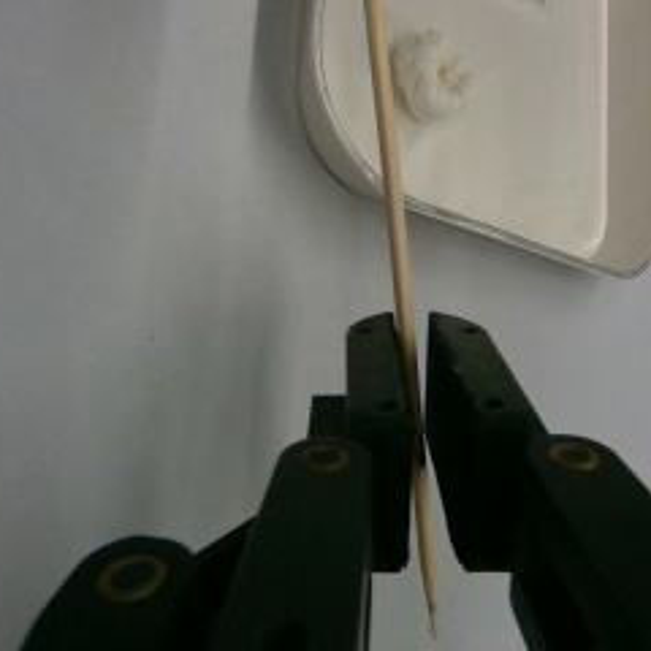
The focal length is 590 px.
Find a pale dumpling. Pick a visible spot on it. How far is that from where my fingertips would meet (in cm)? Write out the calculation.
Where the fingertips would meet: at (406, 359), depth ≈ 11.2 cm
Pale dumpling: at (429, 71), depth ≈ 15.2 cm
Forward = object depth − fingertip depth = 15.2 − 11.2 = 4.0 cm
Right of the fingertips ≈ 0.9 cm
Down from the fingertips ≈ -7.2 cm
Total distance = √(forward² + right² + down²) = √(4.0² + 0.9² + (-7.2)²) = 8.3 cm
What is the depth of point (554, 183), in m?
0.201
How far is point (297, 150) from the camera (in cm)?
14.0
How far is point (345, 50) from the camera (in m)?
0.149
